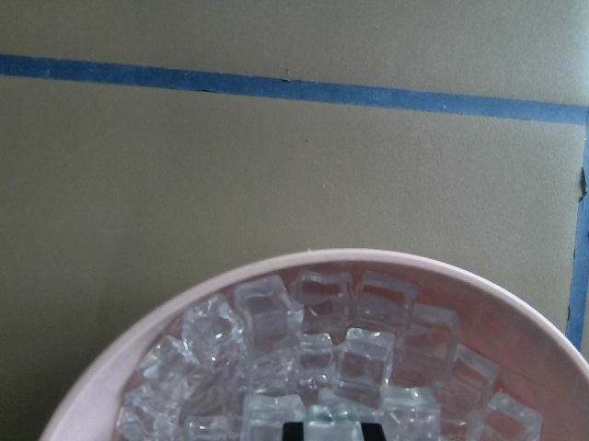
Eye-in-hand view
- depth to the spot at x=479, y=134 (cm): 23.0
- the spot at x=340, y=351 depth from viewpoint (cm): 17.6
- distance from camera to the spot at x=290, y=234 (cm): 22.4
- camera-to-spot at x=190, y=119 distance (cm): 21.6
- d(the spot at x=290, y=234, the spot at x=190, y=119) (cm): 7.8
